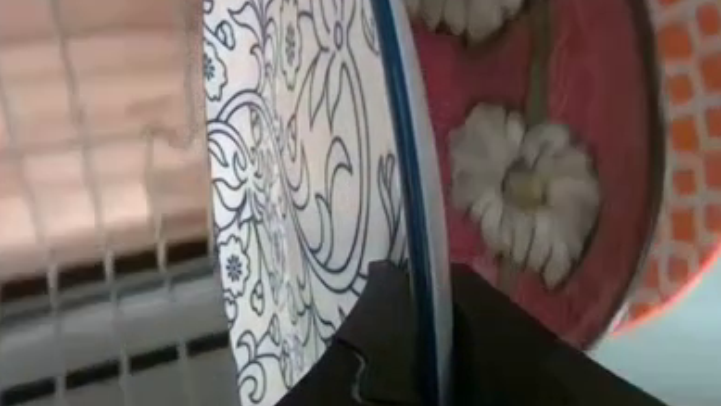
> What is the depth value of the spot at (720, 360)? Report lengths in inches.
It's roughly 9.7 inches from the lens.
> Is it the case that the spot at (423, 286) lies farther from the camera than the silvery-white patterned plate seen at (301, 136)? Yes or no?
no
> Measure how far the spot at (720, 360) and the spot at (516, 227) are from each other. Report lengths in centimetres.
Roughly 15.1 centimetres.
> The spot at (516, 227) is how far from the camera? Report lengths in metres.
Roughly 0.159 metres from the viewpoint.
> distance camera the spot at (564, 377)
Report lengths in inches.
The camera is 2.6 inches from the spot at (564, 377).
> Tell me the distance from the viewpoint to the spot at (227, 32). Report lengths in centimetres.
Roughly 15.2 centimetres from the viewpoint.
